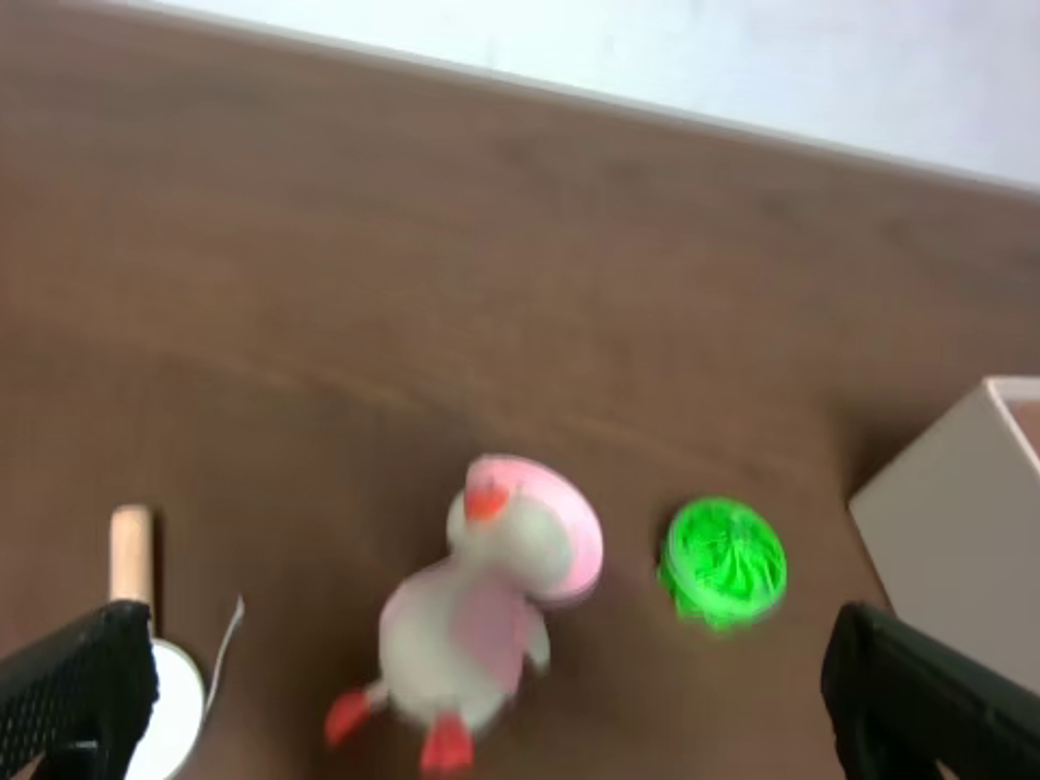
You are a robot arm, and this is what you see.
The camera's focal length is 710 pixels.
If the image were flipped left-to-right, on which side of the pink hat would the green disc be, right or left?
left

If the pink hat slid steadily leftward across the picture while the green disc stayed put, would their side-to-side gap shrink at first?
no

